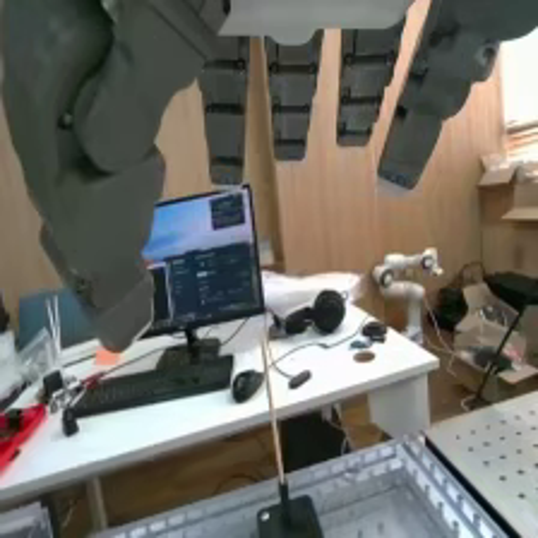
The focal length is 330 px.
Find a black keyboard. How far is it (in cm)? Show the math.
Location: (157, 385)
Edges: (79, 401), (232, 371)
Size in pixels = √((232 - 79)² + (401 - 371)²) = 156 px
Real size ≈ 43.8 cm
Distance from the camera = focal length × real size / size in pixels = 330 × 43.8 / 156 = 92.7 cm
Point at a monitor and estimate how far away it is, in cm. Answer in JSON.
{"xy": [200, 253], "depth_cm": 108.1}
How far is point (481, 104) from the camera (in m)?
2.962
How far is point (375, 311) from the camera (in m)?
2.834
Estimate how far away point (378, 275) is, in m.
2.641
